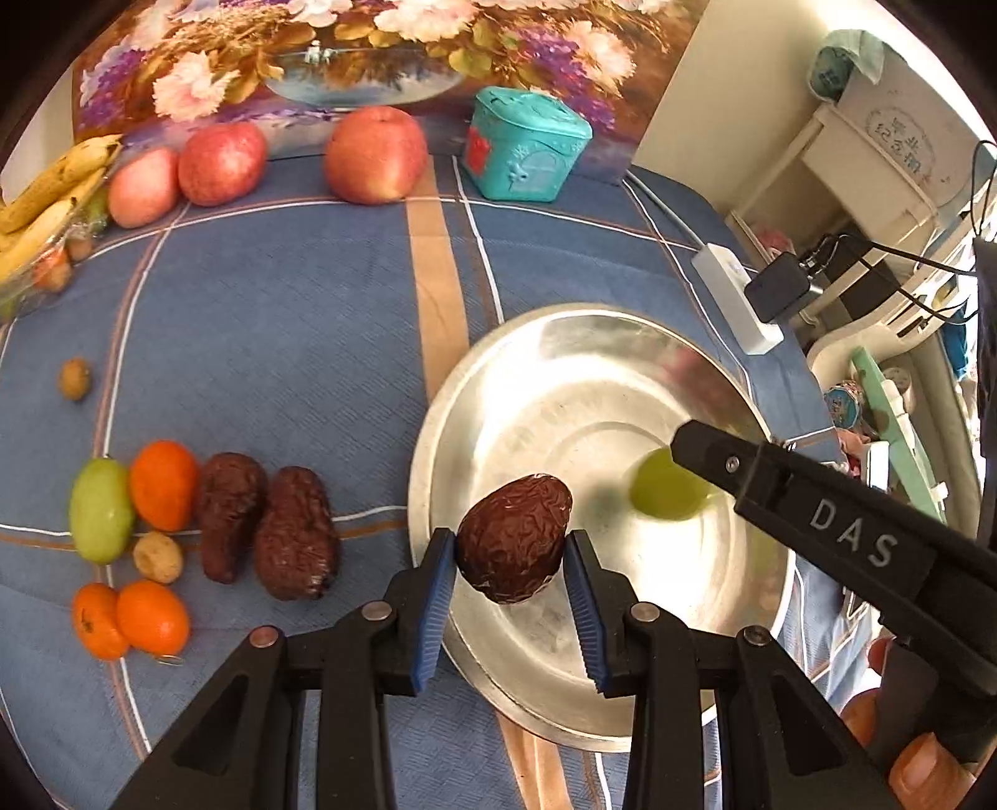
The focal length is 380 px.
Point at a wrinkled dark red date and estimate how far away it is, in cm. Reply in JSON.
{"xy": [515, 539], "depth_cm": 10.8}
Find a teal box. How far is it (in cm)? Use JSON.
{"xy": [524, 147], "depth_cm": 21.7}
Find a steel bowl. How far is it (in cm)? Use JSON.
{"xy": [499, 374], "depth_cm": 17.9}
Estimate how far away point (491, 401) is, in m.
0.182
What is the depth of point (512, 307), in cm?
21.3
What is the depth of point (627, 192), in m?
0.340
